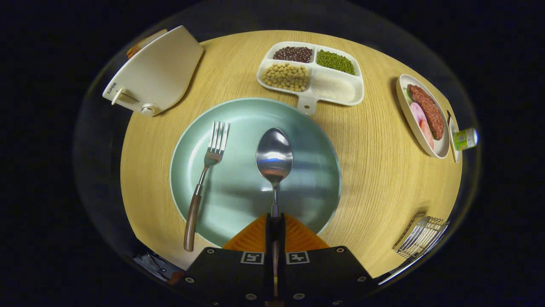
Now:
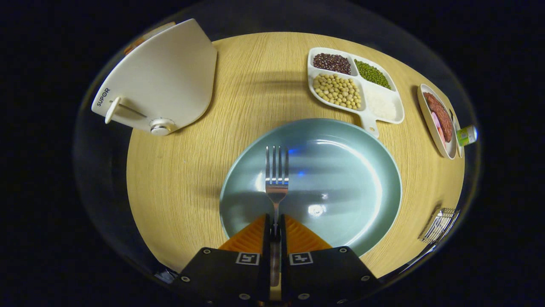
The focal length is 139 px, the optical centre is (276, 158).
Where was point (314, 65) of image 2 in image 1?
[273, 57]
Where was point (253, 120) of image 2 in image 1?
[211, 104]
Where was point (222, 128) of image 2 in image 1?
[190, 110]
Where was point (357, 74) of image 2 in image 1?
[312, 61]
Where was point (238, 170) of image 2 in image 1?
[187, 138]
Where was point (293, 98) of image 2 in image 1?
[246, 85]
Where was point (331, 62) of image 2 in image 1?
[290, 53]
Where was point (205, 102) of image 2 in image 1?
[182, 91]
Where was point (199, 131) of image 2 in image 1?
[176, 113]
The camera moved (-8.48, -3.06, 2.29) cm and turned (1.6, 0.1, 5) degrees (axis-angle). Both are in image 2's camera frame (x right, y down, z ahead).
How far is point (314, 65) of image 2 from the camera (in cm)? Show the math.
Match in image 1: (273, 57)
Lens distortion: too large to triangulate
Depth by eye: about 16.7 cm
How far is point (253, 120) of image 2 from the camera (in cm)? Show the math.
Match in image 1: (211, 104)
Lens distortion: too large to triangulate
Depth by eye: about 17.5 cm
